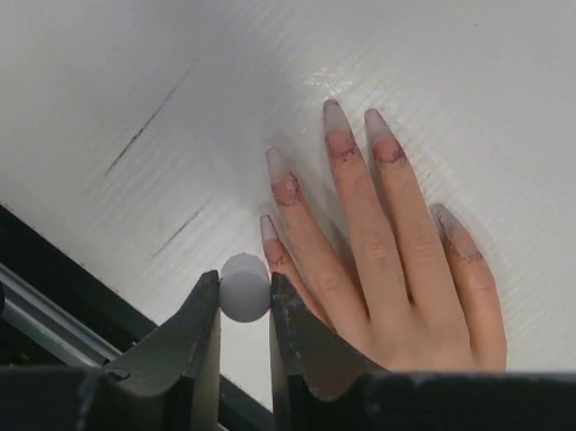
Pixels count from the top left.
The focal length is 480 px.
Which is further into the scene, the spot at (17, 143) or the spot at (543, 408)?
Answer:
the spot at (17, 143)
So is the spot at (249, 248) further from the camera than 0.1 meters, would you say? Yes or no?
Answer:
yes
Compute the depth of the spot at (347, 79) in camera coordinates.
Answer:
0.195 meters
